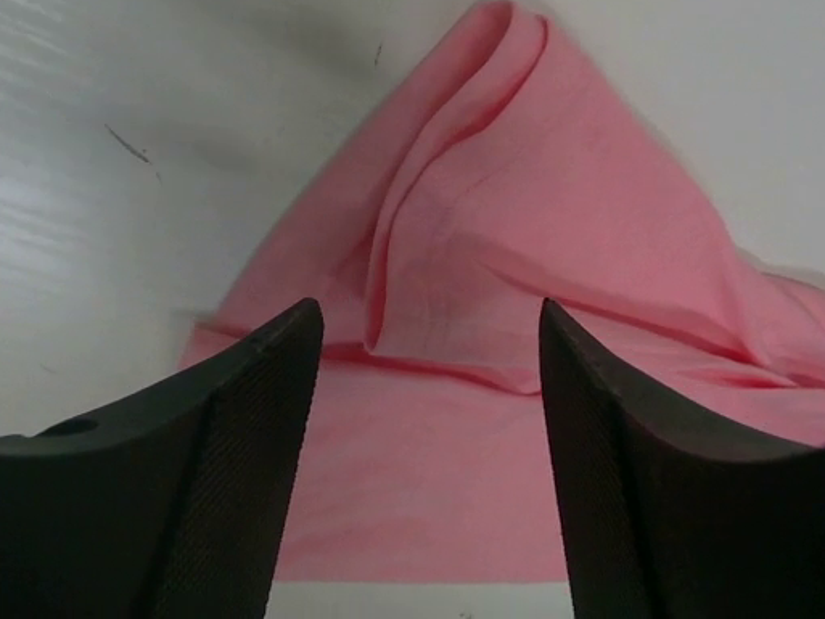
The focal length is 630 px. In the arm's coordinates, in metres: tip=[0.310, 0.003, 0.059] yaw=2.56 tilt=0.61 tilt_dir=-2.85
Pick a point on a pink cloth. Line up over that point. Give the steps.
Pink cloth: pixel (504, 185)
Going straight down, the gripper lands at: (365, 232)
Error right in the picture ≈ 0.045 m
Error up in the picture ≈ 0.009 m
Picture right, in the arm's axes = (cos(yaw), sin(yaw)) = (cos(2.56), sin(2.56)) = (-0.836, 0.549)
Picture up, in the arm's axes = (-sin(yaw), cos(yaw)) = (-0.549, -0.836)
Move = error right × picture right + error up × picture up = 0.045 × (-0.836, 0.549) + 0.009 × (-0.549, -0.836) = (-0.043, 0.017) m
Goal = tip + move = (0.310, 0.003) + (-0.043, 0.017) = (0.267, 0.020) m
Distance to move = √((-0.043)² + 0.017²) = 0.046 m
Lined up before the move (within 0.02 m)? 0.046 ≥ 0.02, so no
